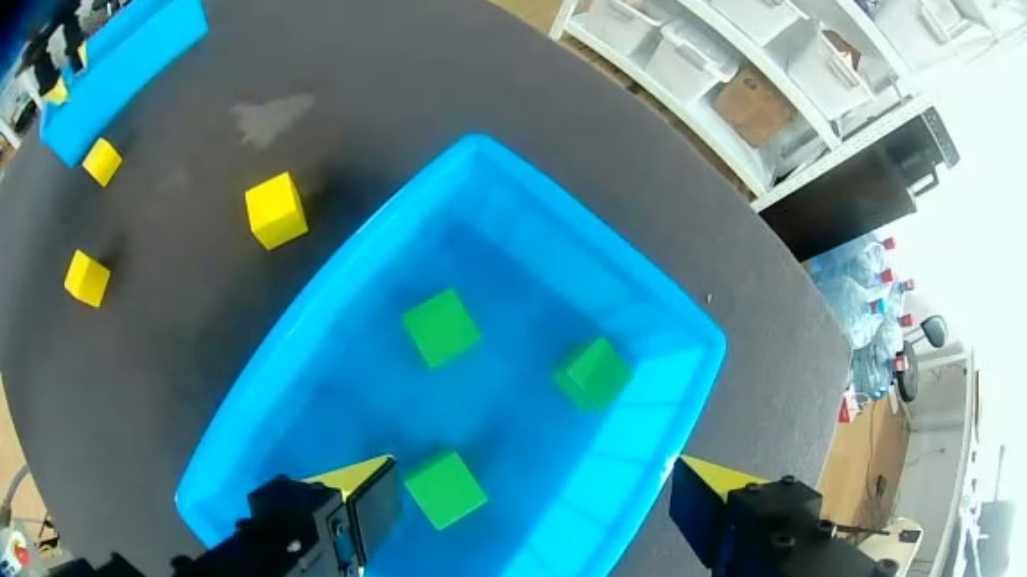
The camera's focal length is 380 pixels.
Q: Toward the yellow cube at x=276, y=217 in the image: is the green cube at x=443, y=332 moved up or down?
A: Up
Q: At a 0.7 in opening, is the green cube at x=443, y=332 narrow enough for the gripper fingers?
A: Nope
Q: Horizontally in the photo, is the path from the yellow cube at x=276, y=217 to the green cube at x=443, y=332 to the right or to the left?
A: Right
